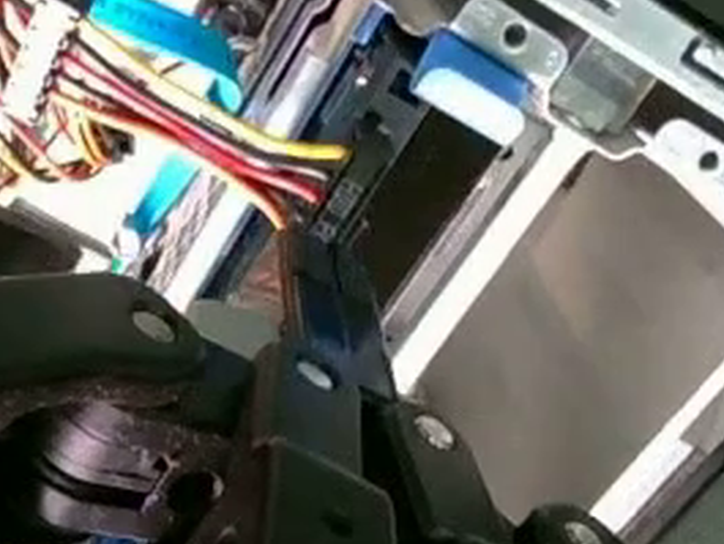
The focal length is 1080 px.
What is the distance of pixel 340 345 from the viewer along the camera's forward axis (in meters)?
0.14

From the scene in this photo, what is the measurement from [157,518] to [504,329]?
213mm

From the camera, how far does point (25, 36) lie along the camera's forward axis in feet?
0.49

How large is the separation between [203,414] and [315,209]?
56 mm

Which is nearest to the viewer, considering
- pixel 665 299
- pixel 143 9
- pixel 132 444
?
pixel 132 444

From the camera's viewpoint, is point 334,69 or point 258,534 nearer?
point 258,534

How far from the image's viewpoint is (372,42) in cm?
17.5

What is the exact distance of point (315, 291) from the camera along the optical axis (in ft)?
0.48

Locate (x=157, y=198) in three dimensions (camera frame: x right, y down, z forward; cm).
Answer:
(-4.8, -1.7, 25.0)

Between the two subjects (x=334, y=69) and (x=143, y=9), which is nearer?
(x=334, y=69)

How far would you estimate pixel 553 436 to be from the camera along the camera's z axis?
25.7 centimetres

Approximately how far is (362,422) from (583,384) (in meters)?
0.14

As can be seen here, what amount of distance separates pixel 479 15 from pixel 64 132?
0.431 feet

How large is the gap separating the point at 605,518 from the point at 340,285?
67mm

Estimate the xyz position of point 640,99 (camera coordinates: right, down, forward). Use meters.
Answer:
(0.042, -0.026, 0.173)

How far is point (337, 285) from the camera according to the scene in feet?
0.49

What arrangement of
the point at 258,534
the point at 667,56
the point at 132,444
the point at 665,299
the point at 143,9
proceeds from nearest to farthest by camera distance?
the point at 258,534 → the point at 132,444 → the point at 667,56 → the point at 143,9 → the point at 665,299

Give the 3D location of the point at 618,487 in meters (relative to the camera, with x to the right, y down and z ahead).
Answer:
(0.042, 0.036, 0.182)

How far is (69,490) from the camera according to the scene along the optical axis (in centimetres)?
10.6

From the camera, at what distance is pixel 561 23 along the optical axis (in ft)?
0.53

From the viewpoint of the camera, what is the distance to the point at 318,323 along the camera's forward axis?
0.14m

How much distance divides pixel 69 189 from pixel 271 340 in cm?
19.4
